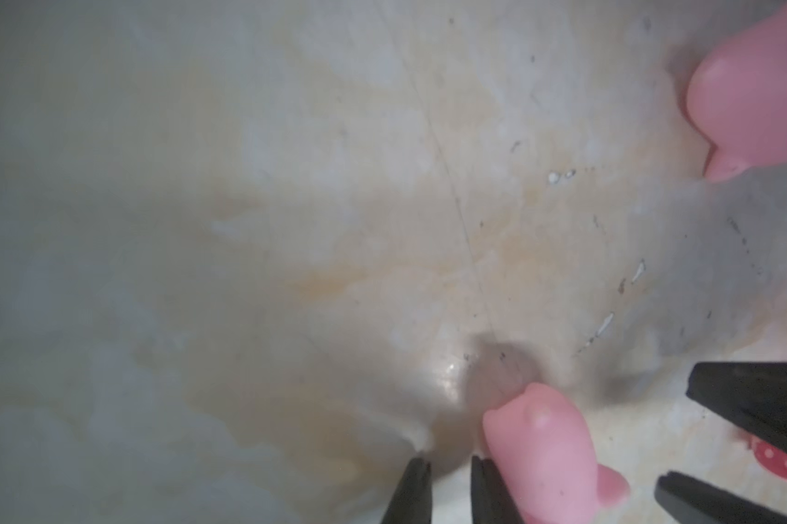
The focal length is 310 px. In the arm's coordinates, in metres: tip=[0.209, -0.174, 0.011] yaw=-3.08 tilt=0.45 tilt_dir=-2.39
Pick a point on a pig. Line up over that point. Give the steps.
Pig: at (540, 454)
Spot straight below the gripper: (439, 461)
Gap right in the picture ~ 0.020 m
Gap up in the picture ~ 0.013 m
Picture right, in the arm's axes = (cos(yaw), sin(yaw)) = (cos(-3.08), sin(-3.08)) = (-0.998, -0.062)
Picture up, in the arm's axes = (-sin(yaw), cos(yaw)) = (0.062, -0.998)
Move = gap right * picture right + gap up * picture up = 0.020 * (-0.998, -0.062) + 0.013 * (0.062, -0.998) = (-0.019, -0.014) m
Target = tip + move = (0.209, -0.174) + (-0.019, -0.014) = (0.190, -0.188) m
Length of the move = sqrt((-0.019)**2 + (-0.014)**2) = 0.024 m
Lined up before moving (within 0.02 m)? 0.024 >= 0.02, so no
